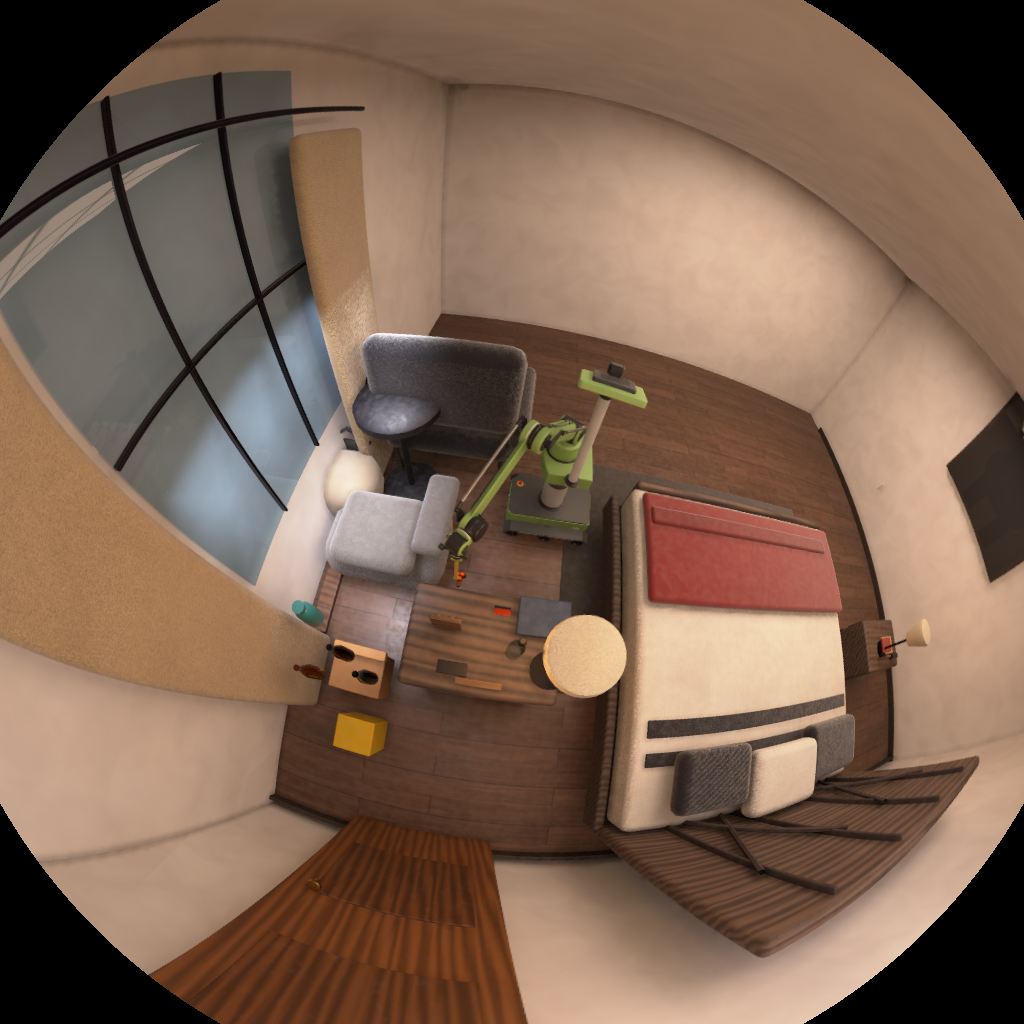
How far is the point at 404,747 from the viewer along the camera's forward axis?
1789mm

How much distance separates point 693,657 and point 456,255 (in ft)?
14.717

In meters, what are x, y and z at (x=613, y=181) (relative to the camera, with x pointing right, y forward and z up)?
(1.029, 2.384, 3.349)

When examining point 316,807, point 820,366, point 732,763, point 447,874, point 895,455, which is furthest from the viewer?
point 820,366

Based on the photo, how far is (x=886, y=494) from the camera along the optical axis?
272.8 cm

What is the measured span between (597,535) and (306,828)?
290.2 cm

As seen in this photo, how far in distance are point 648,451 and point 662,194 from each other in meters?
2.829

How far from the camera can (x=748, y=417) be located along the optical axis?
382.4 centimetres

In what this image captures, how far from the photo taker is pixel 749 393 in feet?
13.589

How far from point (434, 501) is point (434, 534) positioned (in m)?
0.222

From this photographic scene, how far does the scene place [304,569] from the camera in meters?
2.013

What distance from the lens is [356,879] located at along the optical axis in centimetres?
78.5

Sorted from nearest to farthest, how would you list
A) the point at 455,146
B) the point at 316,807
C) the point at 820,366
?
the point at 316,807 < the point at 455,146 < the point at 820,366

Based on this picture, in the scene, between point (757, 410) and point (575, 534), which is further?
point (757, 410)

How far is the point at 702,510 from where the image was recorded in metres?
2.107

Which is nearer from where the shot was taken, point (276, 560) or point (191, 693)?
point (191, 693)

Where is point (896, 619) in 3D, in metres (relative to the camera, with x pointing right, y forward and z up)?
(4.581, 2.279, -1.281)

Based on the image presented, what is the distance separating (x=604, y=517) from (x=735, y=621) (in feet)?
3.859

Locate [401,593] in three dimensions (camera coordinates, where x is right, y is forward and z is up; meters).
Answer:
(-0.752, 2.296, -0.555)

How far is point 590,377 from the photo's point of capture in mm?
1234

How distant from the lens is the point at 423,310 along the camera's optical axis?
11.112 ft

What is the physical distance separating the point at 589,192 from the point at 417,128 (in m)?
1.846

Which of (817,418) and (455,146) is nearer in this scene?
(455,146)
